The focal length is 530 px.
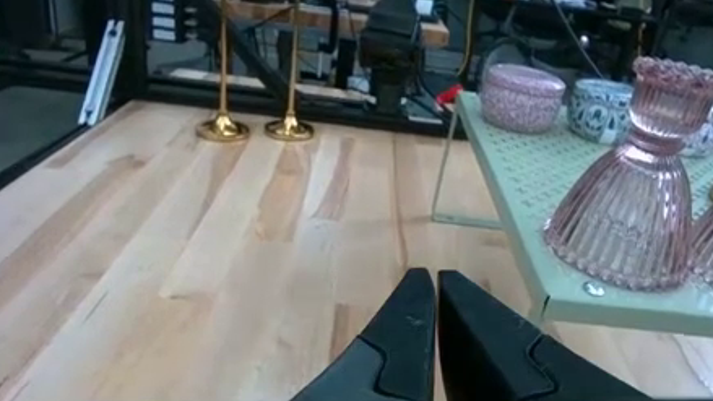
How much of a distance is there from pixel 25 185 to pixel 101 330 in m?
0.230

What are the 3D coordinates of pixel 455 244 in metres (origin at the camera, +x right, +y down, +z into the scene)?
(0.095, 0.042, 0.495)

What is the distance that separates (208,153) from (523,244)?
45.6cm

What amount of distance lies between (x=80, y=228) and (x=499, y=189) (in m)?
0.350

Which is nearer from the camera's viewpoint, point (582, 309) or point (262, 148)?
point (582, 309)

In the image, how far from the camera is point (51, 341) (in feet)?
1.116

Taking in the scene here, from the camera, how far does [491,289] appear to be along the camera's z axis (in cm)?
43.7

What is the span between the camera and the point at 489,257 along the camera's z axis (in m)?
0.481

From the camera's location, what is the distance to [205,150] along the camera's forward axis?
2.041ft

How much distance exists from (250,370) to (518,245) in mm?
189

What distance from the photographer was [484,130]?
386 millimetres

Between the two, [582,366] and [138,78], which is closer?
[582,366]

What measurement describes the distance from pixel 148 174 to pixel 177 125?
147 millimetres

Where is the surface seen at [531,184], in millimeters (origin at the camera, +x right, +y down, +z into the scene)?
(104, -10, 305)

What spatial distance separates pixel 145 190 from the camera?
0.525m

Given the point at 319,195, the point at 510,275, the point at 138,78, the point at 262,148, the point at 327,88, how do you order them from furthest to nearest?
the point at 327,88, the point at 138,78, the point at 262,148, the point at 319,195, the point at 510,275

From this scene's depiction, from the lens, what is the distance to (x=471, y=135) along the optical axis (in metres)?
0.387

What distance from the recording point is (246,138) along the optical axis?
0.665 metres

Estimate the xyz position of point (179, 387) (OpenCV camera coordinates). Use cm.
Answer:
(-10.5, 11.1, 31.9)

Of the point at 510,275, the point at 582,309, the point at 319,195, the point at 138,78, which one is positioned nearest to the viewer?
the point at 582,309

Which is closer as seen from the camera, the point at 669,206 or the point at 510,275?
the point at 669,206

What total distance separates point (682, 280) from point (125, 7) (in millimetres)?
703

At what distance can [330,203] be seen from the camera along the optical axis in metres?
0.542
